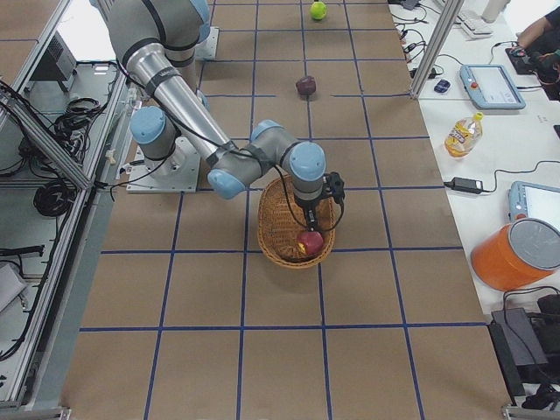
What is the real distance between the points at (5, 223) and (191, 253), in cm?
151.5
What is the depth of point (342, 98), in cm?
140.9
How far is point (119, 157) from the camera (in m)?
2.202
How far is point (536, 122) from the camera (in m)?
1.441
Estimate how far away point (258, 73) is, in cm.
149.4
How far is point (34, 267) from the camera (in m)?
1.715
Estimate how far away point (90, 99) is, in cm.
233.1
